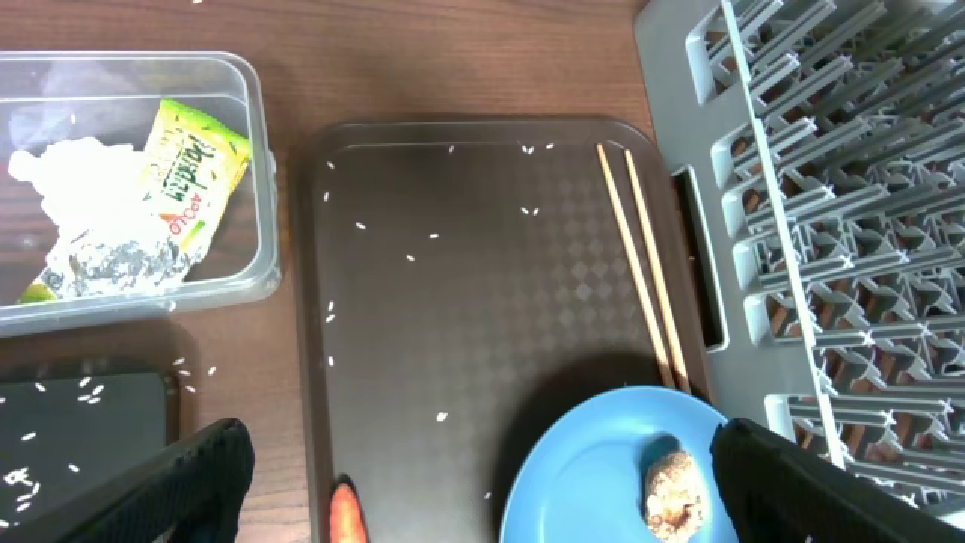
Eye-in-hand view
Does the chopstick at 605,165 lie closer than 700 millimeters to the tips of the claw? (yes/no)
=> yes
